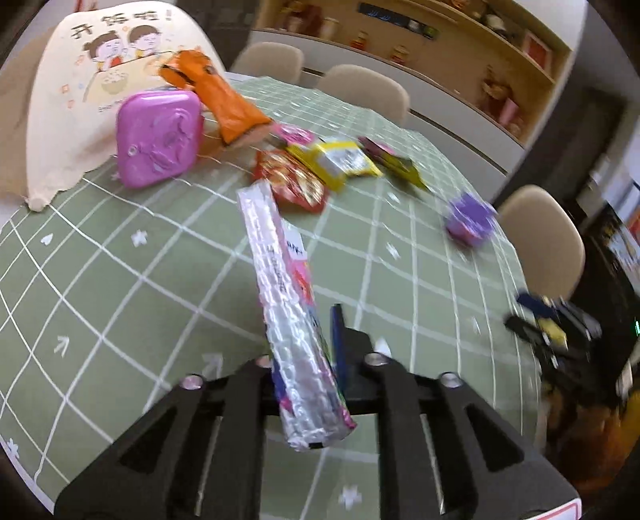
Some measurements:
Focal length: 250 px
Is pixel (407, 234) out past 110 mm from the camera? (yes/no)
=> yes
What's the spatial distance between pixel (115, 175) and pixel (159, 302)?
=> 16.3 cm
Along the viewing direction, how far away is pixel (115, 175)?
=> 17.6 cm
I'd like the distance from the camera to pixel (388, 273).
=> 19.9 cm
